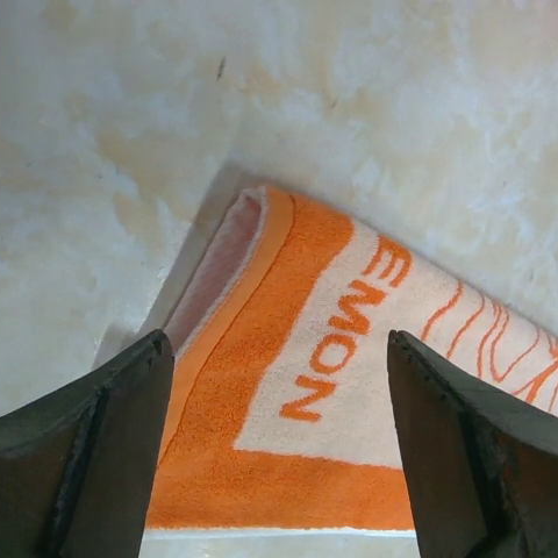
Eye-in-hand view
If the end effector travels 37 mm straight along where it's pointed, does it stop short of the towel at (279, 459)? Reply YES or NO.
NO

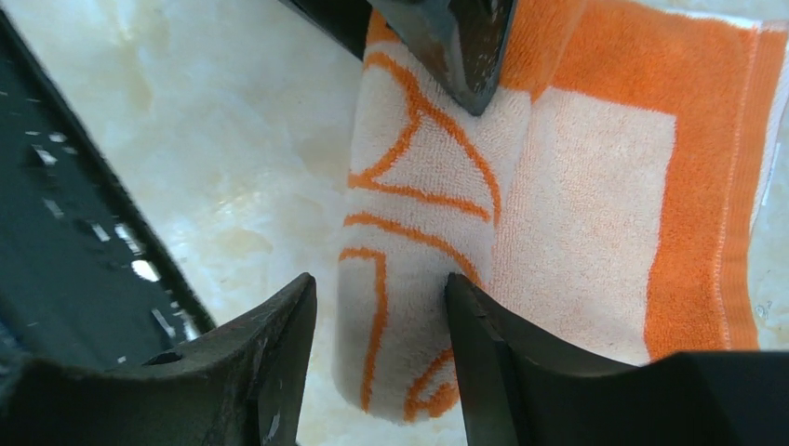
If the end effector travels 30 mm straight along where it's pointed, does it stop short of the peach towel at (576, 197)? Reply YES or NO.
YES

